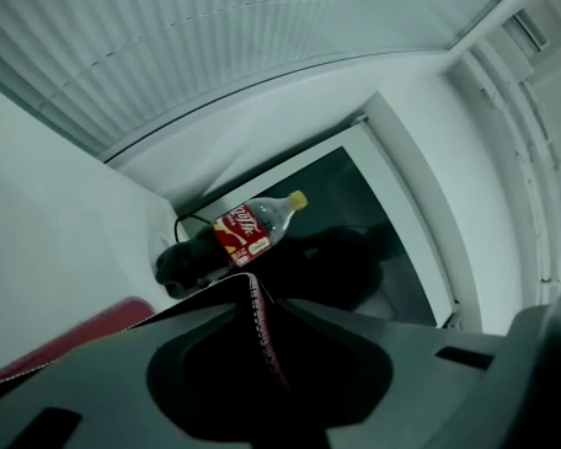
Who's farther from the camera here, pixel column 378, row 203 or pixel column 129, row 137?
pixel column 378, row 203
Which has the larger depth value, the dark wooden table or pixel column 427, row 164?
I can't answer that: there isn't a dark wooden table in the photo.
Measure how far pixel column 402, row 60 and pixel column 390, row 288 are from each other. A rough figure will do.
approx. 81 cm
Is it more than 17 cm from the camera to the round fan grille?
There isn't a round fan grille in this view.
